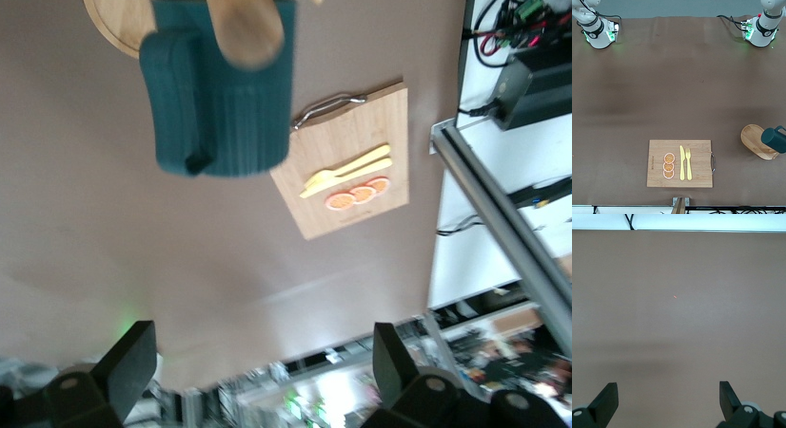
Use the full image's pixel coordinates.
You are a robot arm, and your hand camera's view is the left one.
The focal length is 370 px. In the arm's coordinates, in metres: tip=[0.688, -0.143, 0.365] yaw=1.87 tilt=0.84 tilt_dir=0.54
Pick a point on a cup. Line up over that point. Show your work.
Cup: pixel (222, 96)
Going straight down, the gripper lands at: (225, 178)
Offset right in the picture ≈ 0.007 m
Offset up in the picture ≈ 0.051 m
Picture right, in the arm's axes = (cos(yaw), sin(yaw)) = (cos(1.87), sin(1.87)) = (-0.295, 0.956)
Picture up, in the arm's axes = (-sin(yaw), cos(yaw)) = (-0.956, -0.295)
Move = offset right × picture right + offset up × picture up = 0.007 × (-0.295, 0.956) + 0.051 × (-0.956, -0.295) = (-0.051, -0.008) m
New position = tip + move = (0.688, -0.143) + (-0.051, -0.008) = (0.637, -0.151) m
Length of the move = √((-0.051)² + (-0.008)²) = 0.052 m
Lined up before the move (within 0.02 m)? 0.052 ≥ 0.02, so no
